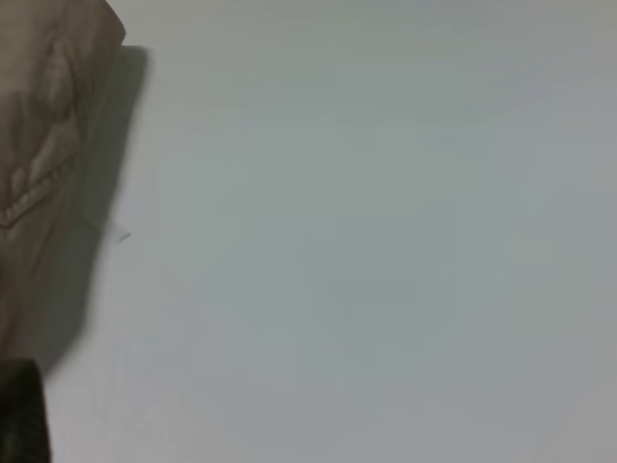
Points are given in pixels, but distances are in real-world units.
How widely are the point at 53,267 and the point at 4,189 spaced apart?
0.202ft

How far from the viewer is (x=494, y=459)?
0.399m

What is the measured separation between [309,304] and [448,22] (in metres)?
0.279

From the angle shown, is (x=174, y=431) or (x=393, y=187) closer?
(x=174, y=431)

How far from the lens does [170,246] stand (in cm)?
47.5

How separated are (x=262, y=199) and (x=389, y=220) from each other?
7.8 cm

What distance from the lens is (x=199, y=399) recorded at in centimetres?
41.6

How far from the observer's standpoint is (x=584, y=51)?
59.8cm

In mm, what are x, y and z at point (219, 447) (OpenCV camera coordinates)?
(-42, 103, 401)

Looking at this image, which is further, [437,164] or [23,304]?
[437,164]

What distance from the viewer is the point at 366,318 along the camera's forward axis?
0.447 metres

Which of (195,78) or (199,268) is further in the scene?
(195,78)

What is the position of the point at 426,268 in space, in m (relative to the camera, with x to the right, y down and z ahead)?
(0.068, 0.021, 0.470)

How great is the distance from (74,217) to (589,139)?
13.07 inches

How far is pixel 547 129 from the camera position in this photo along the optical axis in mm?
545

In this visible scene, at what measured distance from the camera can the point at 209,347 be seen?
434 mm

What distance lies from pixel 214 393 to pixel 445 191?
0.191 m

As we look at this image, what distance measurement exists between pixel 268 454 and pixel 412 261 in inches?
5.49

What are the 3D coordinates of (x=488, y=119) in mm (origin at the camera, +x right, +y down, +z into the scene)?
(122, -76, 550)

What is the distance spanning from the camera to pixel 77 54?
0.490 m

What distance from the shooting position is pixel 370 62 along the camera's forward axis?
0.584 meters
